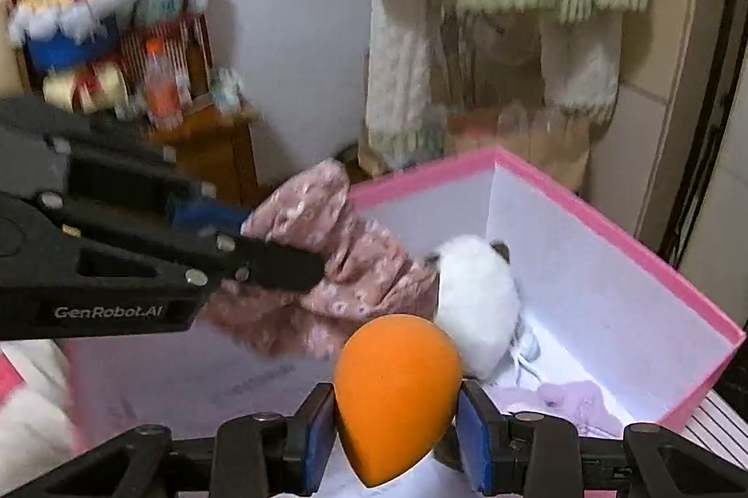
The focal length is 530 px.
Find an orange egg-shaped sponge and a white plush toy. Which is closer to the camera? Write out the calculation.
Orange egg-shaped sponge: pixel (399, 369), depth ≈ 13.7 cm
White plush toy: pixel (478, 301), depth ≈ 30.7 cm
Comparison: 13.7 < 30.7
Answer: orange egg-shaped sponge
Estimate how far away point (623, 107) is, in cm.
111.3
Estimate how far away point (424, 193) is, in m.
0.336
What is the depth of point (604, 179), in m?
1.248
